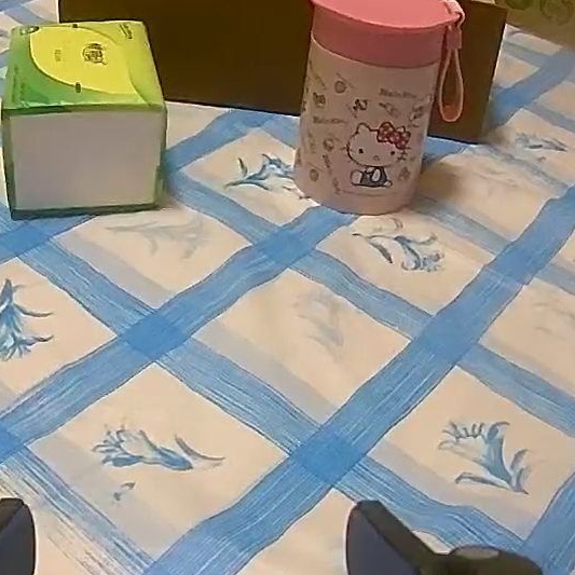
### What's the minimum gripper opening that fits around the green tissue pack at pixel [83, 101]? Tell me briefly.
Best guess: 98mm.

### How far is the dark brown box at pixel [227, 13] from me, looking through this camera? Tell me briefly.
569mm.

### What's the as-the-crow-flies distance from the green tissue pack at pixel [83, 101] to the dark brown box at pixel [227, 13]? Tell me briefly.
Roughly 171mm.

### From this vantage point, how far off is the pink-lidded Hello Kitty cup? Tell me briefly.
445mm.

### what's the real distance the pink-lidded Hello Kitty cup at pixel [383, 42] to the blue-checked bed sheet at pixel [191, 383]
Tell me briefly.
~229mm

